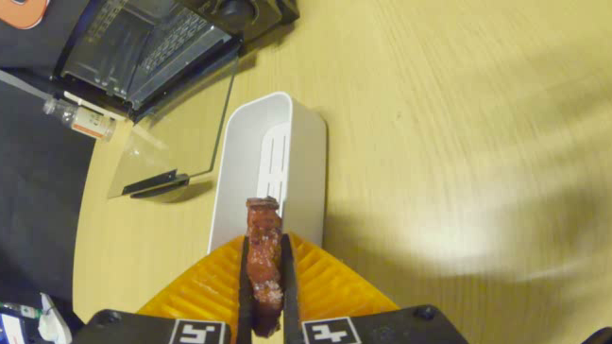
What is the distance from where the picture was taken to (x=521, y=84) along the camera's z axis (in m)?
0.142

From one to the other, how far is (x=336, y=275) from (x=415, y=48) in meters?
0.189

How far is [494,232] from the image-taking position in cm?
13.6

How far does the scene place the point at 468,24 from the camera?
174 mm

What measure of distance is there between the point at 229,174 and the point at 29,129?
2.985ft

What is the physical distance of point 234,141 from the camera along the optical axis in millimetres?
245

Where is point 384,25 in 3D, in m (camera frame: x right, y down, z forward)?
(0.072, -0.139, 0.227)

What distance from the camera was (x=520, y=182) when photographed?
0.437 feet

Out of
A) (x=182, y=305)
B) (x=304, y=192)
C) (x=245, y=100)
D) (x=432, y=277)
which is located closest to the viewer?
(x=182, y=305)

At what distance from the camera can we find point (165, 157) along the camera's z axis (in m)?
0.394

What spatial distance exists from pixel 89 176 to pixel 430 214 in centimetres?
96.2

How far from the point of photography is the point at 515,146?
0.140 metres

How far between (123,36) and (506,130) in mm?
605

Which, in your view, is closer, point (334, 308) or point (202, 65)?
point (334, 308)

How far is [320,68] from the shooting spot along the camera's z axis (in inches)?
10.32

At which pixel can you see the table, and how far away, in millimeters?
(504, 104), 148 millimeters

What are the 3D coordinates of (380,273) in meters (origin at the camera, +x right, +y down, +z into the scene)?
(0.045, 0.071, 0.170)

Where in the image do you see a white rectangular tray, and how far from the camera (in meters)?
[246, 170], 0.250 meters

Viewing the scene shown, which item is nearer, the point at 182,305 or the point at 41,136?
the point at 182,305

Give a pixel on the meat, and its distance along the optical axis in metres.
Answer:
(264, 260), 0.112 metres
